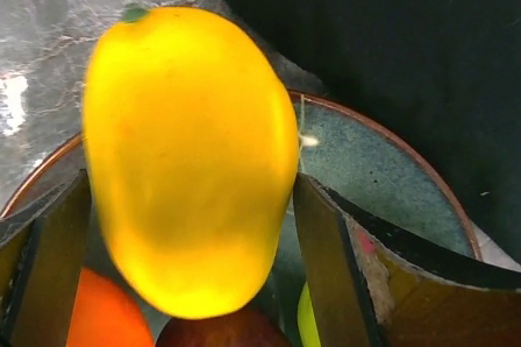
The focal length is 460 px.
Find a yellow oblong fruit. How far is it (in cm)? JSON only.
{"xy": [188, 156], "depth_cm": 12.5}
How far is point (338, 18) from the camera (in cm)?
16.0
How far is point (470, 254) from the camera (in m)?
0.180
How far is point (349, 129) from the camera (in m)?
0.171
